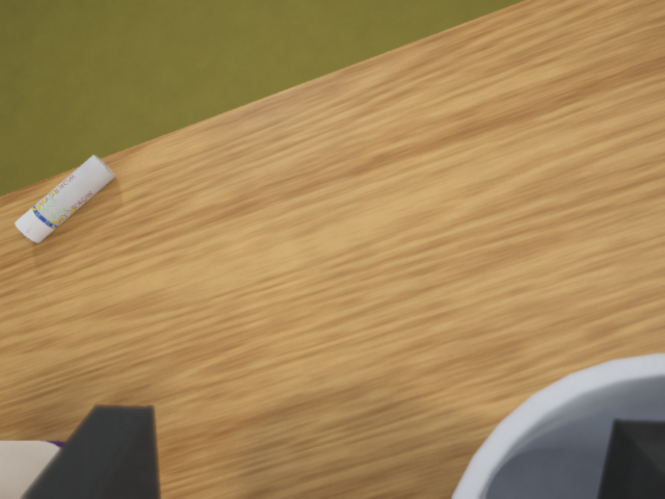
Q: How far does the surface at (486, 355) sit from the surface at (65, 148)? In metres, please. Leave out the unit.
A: 1.164
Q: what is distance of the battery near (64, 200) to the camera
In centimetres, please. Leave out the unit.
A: 24.4
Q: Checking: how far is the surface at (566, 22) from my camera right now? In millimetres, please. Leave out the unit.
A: 234
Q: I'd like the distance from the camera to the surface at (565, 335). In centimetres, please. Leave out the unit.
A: 18.6
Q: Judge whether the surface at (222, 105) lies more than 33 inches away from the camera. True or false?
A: true
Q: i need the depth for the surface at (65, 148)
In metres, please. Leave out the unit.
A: 1.117
